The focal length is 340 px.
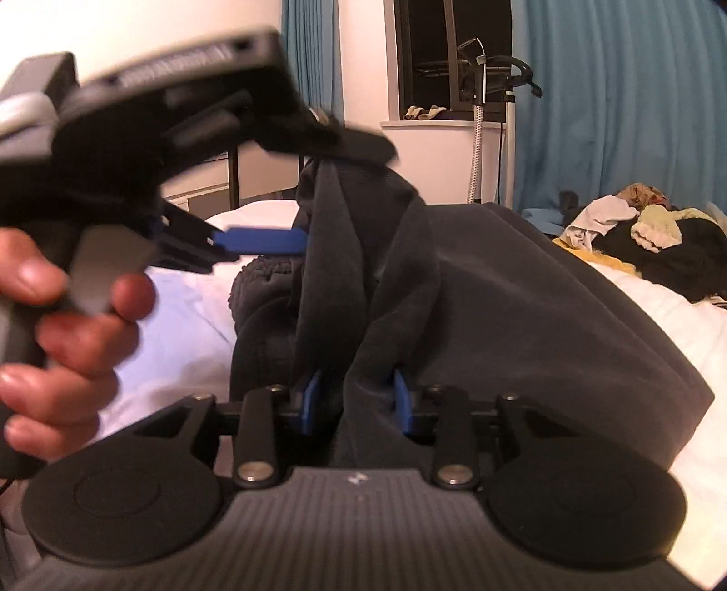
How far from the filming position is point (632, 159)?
93.1 centimetres

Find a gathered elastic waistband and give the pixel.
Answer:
[259,277]

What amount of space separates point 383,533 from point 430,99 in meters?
1.878

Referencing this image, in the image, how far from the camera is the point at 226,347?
275 mm

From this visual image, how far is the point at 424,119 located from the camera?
1514mm

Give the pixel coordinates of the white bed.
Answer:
(672, 336)

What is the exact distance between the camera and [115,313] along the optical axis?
0.335 feet

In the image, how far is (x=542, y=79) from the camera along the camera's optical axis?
1012 millimetres

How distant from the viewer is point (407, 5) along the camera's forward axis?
4.375 ft

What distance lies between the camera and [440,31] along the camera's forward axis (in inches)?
51.94

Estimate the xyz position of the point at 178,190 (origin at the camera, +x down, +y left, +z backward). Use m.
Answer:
(-0.430, 0.743, -1.214)

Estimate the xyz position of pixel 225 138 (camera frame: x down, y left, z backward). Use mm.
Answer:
(-48, 41, -92)

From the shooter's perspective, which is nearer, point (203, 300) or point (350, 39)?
point (203, 300)

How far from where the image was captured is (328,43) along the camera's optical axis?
1504 millimetres

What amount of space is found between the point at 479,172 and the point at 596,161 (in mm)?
521

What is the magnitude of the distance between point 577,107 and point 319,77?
1353 millimetres

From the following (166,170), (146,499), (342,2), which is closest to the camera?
(146,499)

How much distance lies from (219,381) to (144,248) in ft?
0.481

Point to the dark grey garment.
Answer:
(499, 291)

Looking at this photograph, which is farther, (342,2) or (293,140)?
(342,2)
